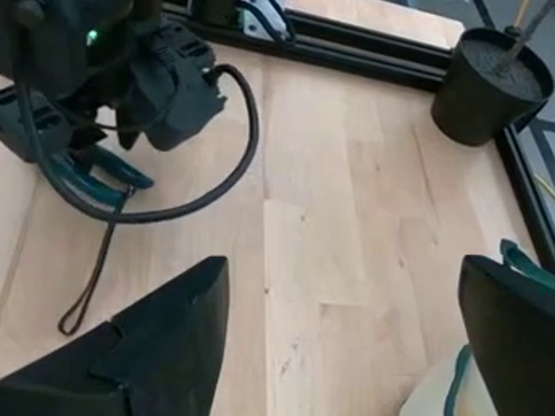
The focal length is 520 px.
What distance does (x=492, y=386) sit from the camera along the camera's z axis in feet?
0.300

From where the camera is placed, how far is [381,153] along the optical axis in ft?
1.860

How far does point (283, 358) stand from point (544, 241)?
325mm

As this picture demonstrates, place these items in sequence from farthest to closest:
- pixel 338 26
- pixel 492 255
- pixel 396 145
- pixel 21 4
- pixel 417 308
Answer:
pixel 338 26 → pixel 396 145 → pixel 492 255 → pixel 417 308 → pixel 21 4

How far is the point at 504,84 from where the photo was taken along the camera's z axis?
0.566 metres

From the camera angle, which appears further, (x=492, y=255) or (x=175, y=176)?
(x=492, y=255)

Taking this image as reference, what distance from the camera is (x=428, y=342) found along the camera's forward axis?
0.451 meters

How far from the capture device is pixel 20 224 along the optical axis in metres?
0.403

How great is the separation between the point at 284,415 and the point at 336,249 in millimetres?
156

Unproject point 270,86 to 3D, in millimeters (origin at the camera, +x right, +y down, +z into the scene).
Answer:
(-8, -136, 575)

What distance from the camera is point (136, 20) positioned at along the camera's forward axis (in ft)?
0.977

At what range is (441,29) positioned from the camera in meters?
0.747

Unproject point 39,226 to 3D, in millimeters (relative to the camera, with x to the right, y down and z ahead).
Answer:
(-184, 14, 407)

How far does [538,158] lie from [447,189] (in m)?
1.745

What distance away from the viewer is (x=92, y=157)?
0.413m

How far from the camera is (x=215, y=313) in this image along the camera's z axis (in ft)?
0.307

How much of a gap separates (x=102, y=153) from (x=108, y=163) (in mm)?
10

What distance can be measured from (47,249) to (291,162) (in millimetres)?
238

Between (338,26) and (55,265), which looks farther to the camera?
(338,26)

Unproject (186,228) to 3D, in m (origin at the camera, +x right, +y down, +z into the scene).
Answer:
(-0.077, 0.017, 0.445)

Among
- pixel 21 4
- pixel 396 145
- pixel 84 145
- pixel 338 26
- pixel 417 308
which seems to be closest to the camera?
pixel 21 4

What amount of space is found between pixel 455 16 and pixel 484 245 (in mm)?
2337
